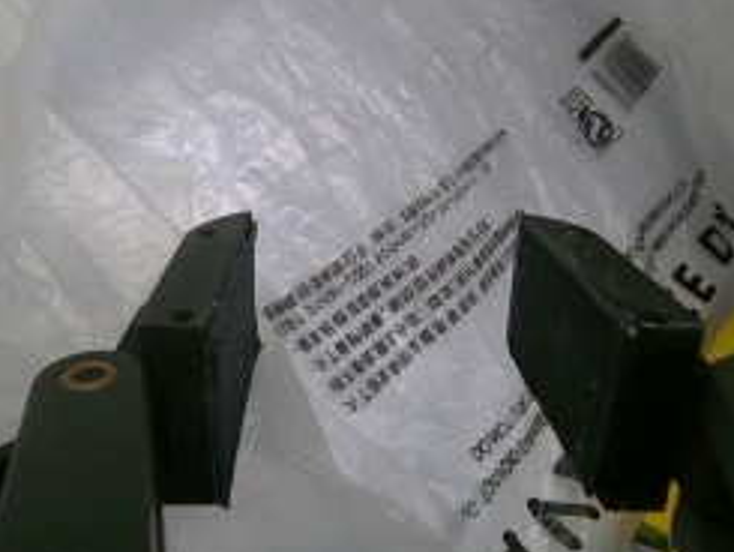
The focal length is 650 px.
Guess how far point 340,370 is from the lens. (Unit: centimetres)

13.8 centimetres

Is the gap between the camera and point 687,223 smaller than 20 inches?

Yes

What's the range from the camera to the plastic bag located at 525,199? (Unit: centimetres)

18.6 centimetres

